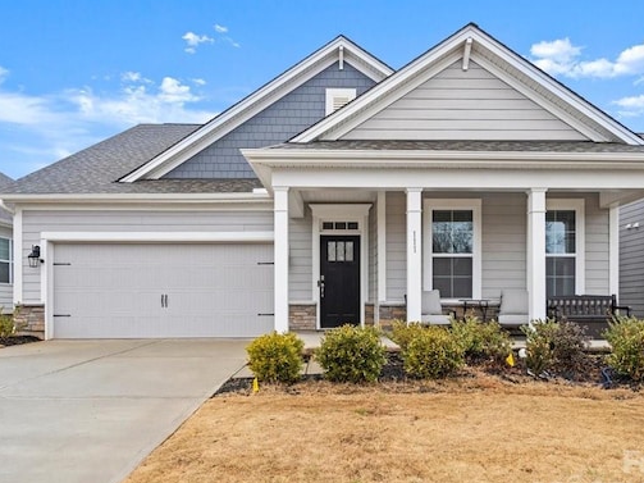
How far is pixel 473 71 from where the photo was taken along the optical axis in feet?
30.1

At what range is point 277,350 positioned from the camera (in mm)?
5991

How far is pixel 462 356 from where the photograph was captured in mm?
6261

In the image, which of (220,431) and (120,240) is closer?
(220,431)

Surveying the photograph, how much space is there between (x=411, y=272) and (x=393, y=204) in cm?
220

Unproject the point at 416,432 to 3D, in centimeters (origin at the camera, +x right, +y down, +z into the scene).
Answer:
(79, 158, 411)

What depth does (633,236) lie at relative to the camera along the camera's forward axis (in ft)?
44.6

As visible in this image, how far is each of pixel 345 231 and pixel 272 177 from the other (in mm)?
3192

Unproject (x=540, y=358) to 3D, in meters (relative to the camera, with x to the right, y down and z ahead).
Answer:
(2.78, 1.48, 6.23)

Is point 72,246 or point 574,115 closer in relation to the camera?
point 574,115

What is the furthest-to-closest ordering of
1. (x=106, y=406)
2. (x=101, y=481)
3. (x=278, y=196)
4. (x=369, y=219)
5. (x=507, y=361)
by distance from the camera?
(x=369, y=219), (x=278, y=196), (x=507, y=361), (x=106, y=406), (x=101, y=481)

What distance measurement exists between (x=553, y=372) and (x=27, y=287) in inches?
407

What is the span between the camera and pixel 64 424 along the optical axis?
4.69 meters

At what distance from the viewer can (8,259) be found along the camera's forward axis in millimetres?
16148

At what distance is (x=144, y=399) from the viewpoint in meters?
5.54

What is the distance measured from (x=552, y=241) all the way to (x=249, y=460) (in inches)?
319

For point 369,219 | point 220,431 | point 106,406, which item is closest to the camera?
point 220,431

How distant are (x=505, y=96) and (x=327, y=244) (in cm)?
460

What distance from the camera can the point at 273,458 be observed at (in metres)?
3.60

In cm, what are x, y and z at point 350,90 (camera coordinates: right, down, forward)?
(71, -373, 1248)

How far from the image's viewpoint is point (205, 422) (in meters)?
4.58

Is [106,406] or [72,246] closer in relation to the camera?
[106,406]

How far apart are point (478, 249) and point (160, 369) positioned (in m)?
6.11
